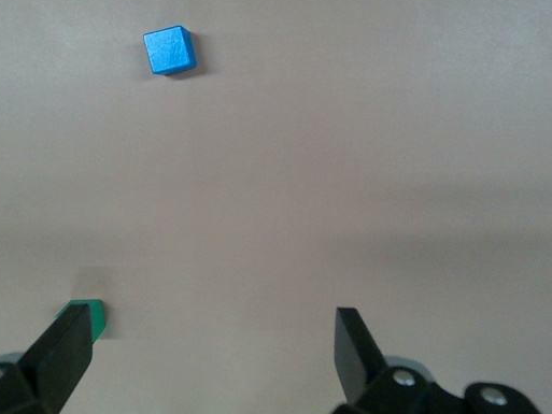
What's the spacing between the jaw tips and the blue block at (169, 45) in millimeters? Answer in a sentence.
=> The blue block at (169, 45) sits 405 millimeters from the gripper's fingertips.
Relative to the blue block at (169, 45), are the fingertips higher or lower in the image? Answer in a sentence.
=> The fingertips are lower in the image.
